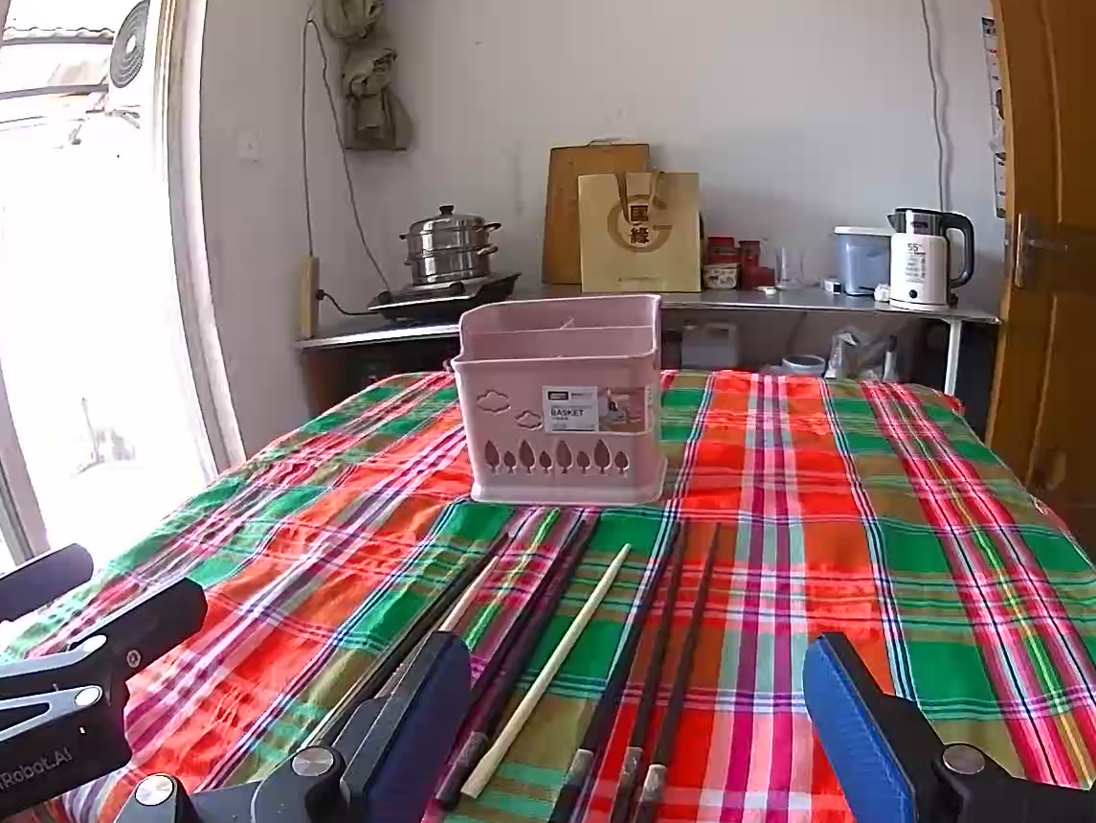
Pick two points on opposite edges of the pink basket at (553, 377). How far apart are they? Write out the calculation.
True size ≈ 14.3 cm
Edges: (460, 406), (658, 398)
Apparent size = √((658 - 460)² + (406 - 398)²) = 198 px
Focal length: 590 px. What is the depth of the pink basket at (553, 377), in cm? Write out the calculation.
Distance = focal length × true size / apparent size = 590 × 14.3 / 198 = 42.6 cm
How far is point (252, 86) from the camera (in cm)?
103.5
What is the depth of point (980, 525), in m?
0.356
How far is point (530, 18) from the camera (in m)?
1.382
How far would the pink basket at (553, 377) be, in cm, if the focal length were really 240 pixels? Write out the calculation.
Distance = focal length × true size / apparent size = 240 × 14.3 / 198 = 17.3 cm
